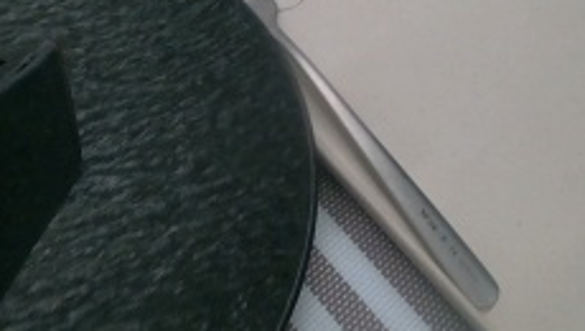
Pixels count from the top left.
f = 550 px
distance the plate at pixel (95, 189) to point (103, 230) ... 1.4 centimeters
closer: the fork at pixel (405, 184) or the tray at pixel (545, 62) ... The fork
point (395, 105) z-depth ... 21.7 centimeters
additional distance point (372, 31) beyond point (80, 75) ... 4.0 centimeters
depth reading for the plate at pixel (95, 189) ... 17.5 centimeters
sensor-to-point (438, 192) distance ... 20.4 centimeters
